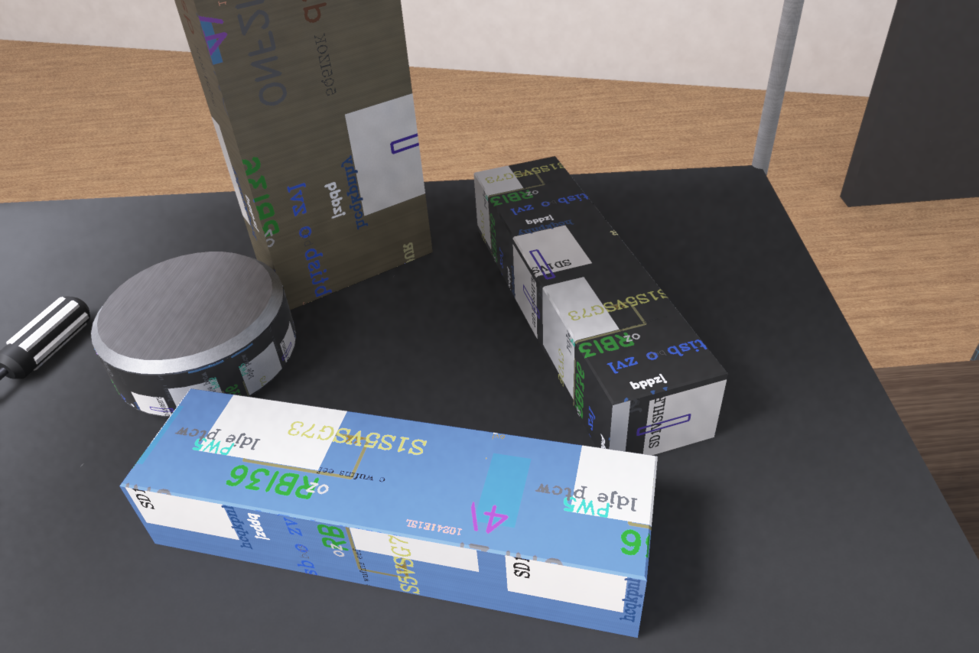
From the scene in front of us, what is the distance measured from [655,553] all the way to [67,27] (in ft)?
16.04

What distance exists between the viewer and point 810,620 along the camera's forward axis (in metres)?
0.25

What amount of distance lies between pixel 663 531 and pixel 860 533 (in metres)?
0.07

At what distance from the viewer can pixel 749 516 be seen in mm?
283

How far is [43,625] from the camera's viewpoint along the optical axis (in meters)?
0.27

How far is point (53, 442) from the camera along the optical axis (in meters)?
0.33

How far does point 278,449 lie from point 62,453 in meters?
0.12

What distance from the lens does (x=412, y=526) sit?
0.24 metres

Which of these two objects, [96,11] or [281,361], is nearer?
[281,361]

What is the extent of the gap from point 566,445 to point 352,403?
0.374 ft

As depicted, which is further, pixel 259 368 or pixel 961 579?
pixel 259 368

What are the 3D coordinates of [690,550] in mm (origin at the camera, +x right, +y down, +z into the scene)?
(73, 81, 273)

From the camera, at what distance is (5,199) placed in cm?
296.5

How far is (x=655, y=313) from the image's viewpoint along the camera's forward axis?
313mm

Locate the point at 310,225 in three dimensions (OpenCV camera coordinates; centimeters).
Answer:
(-8.7, -4.9, 36.7)

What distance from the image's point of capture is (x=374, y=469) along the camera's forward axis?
0.26 m

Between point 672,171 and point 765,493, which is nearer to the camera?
point 765,493
